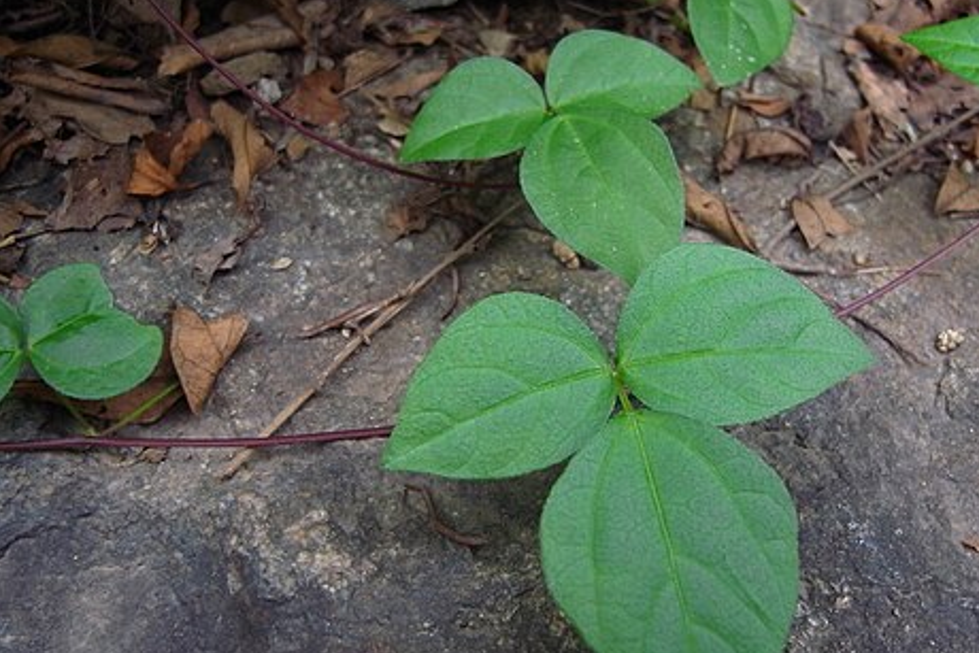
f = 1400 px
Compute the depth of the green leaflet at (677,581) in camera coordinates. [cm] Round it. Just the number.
21

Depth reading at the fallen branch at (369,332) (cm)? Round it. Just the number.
28

